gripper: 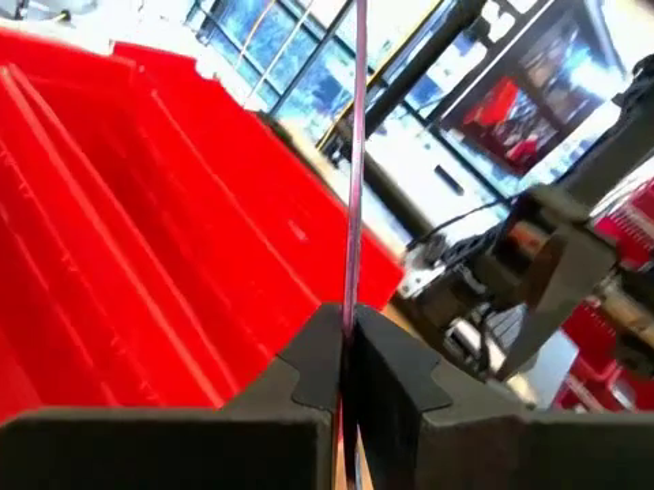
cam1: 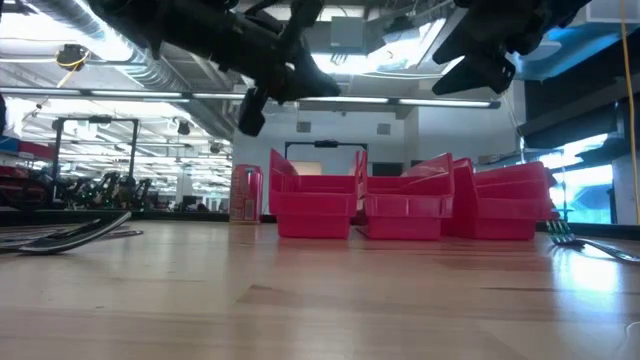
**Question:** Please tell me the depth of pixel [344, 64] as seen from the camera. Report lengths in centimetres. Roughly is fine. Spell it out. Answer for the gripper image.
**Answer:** three hundred forty centimetres

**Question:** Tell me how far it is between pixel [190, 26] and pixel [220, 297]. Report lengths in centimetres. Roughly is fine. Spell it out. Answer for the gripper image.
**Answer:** four hundred twenty-nine centimetres

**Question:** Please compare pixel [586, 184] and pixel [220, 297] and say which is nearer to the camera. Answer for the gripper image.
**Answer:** pixel [220, 297]

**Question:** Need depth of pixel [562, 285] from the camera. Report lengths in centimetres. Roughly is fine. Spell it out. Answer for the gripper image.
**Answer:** twenty-three centimetres

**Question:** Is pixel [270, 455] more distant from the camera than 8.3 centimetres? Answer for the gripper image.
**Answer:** no

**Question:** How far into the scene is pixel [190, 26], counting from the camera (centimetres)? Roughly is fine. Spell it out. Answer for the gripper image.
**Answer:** three hundred ninety centimetres

